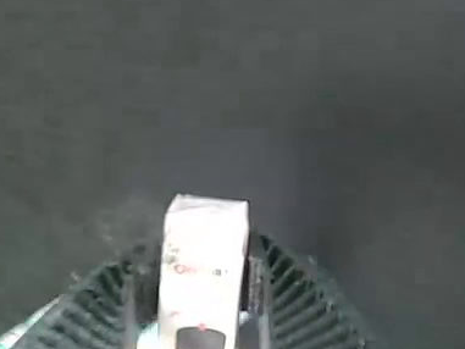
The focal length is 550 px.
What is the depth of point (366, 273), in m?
0.189
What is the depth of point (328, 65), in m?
0.176
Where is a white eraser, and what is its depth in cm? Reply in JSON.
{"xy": [200, 315], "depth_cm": 11.5}
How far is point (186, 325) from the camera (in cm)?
11.6
